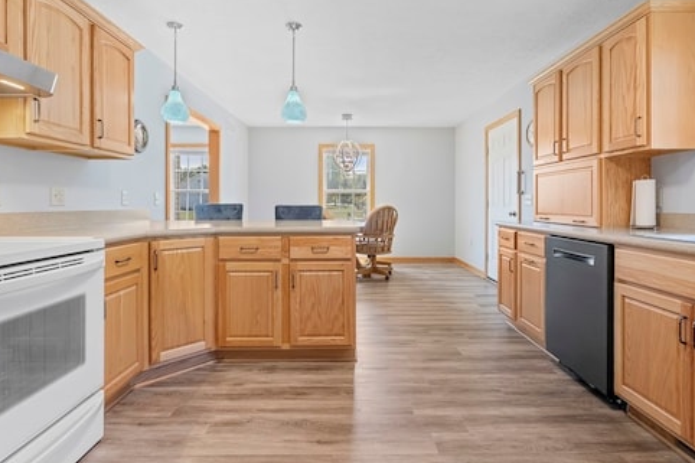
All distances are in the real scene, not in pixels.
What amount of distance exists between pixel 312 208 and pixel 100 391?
3153 mm

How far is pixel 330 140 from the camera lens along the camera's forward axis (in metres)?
7.75

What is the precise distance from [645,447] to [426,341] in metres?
1.61

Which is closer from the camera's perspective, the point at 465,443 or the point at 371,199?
the point at 465,443

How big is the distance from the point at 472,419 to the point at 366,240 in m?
4.10

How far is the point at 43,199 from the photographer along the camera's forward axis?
2640mm

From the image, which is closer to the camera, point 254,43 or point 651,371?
point 651,371

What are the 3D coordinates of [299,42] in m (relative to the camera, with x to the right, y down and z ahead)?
(-0.41, -1.60, 3.71)

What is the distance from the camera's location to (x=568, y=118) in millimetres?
3201

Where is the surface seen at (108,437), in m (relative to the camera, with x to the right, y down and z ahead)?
(-1.04, 0.90, 1.98)

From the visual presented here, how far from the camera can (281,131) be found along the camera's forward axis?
7.78m

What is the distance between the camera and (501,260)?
3.73 meters

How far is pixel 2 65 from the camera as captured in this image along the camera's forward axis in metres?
1.70

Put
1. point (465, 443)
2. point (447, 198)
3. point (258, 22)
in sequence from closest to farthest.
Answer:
point (465, 443), point (258, 22), point (447, 198)

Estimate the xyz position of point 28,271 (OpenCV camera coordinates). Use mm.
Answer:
(-1032, 129, 1455)

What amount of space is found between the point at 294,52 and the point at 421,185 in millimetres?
4288

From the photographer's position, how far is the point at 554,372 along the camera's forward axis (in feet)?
8.87

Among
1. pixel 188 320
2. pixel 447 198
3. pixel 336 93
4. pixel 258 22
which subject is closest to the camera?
pixel 188 320

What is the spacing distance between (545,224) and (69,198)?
3.33m

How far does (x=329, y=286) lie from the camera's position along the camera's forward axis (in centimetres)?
287

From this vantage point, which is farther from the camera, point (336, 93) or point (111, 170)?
point (336, 93)

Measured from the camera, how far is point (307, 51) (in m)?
3.94

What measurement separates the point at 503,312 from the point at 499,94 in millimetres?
3060
